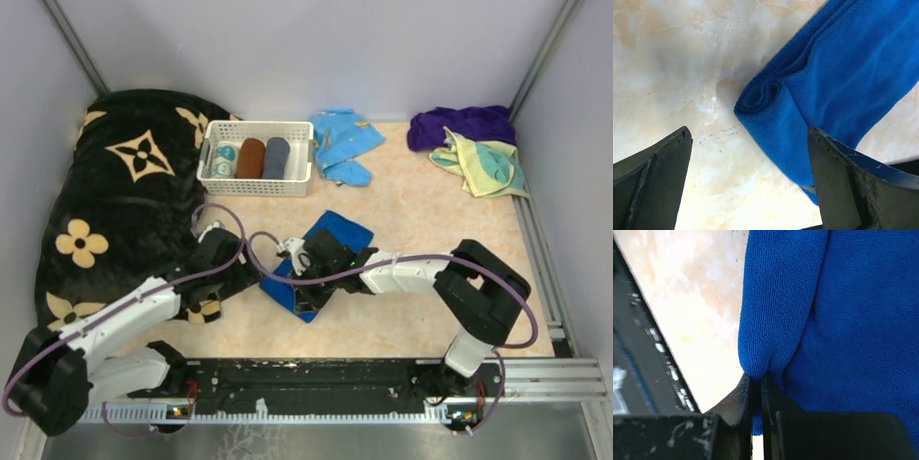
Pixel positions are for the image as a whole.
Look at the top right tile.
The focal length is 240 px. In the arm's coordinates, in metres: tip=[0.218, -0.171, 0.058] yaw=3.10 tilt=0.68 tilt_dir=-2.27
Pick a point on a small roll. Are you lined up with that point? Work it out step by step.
Small roll: at (762, 97)
Spot straight below the gripper: (721, 107)
Offset right in the image ≈ 0.028 m
Offset up in the image ≈ 0.009 m
Image right, in the arm's axes = (cos(yaw), sin(yaw)) = (cos(3.10), sin(3.10)) = (-0.999, 0.042)
Image up, in the arm's axes = (-sin(yaw), cos(yaw)) = (-0.042, -0.999)
Move = offset right · image right + offset up · image up = 0.028 · (-0.999, 0.042) + 0.009 · (-0.042, -0.999) = (-0.028, -0.008) m
New position = tip + move = (0.218, -0.171) + (-0.028, -0.008) = (0.190, -0.179) m
Distance to move = √((-0.028)² + (-0.008)²) = 0.029 m
Lined up (within 0.02 m)? 0.029 ≥ 0.02, so no
